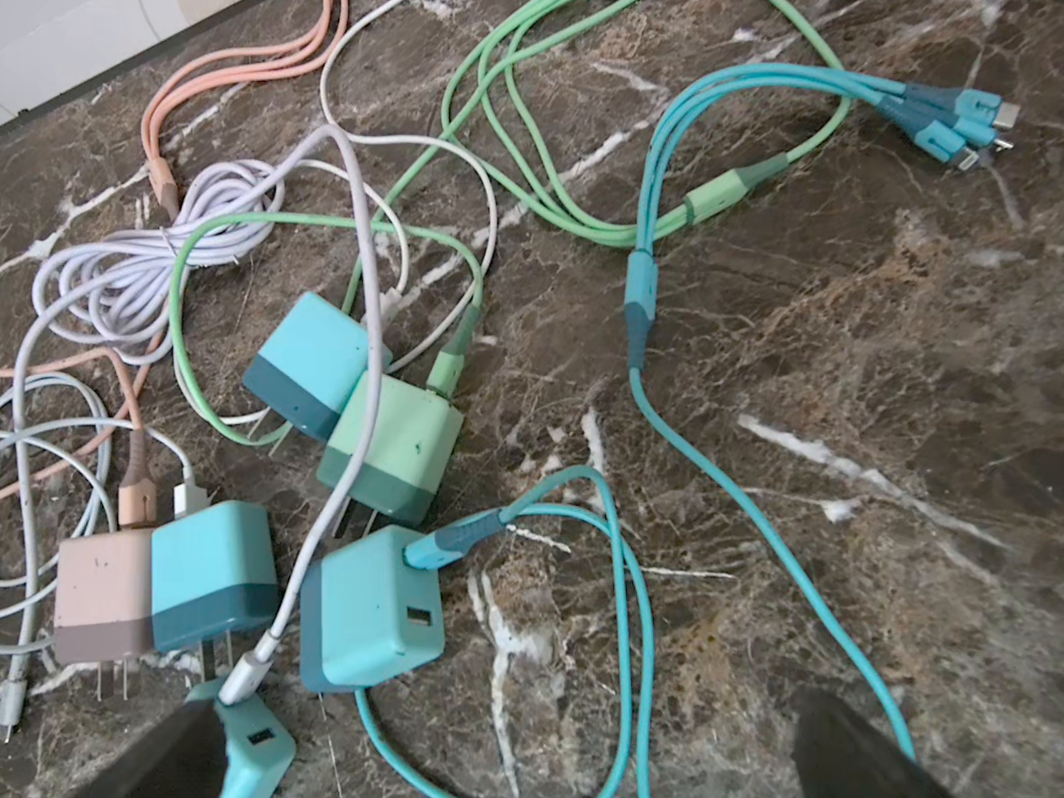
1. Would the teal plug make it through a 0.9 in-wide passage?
Nope
